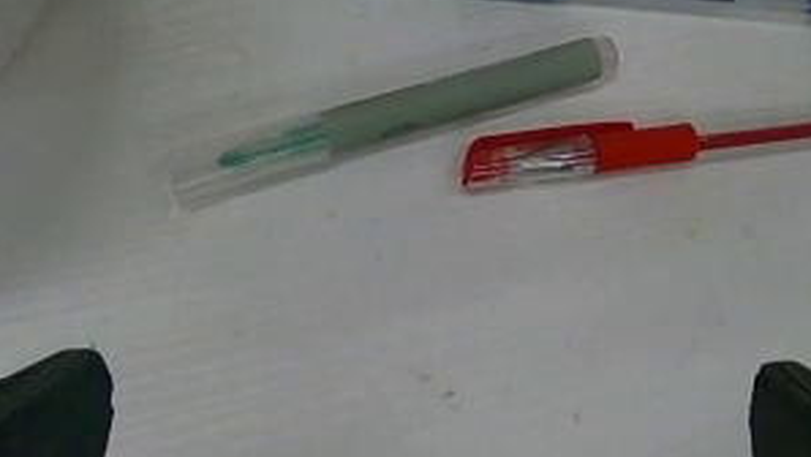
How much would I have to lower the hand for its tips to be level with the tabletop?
4.6 inches
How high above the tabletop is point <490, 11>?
0.0 inches
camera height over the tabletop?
10.3 inches
